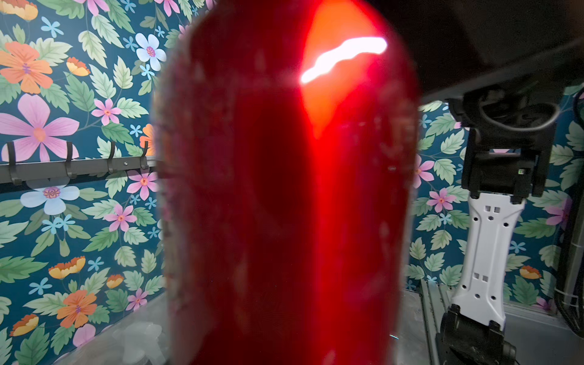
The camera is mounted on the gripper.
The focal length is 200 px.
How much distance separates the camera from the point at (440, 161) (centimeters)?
It's roughly 58.8 centimeters from the lens.
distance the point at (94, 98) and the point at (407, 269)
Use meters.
My estimate is 0.998 meters.
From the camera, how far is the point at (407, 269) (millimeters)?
The point at (407, 269) sits about 675 millimeters away.
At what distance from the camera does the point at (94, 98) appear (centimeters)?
48.7 centimeters, roughly.
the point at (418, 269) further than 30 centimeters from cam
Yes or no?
yes
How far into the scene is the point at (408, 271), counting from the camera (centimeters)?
Approximately 67.9 centimeters.
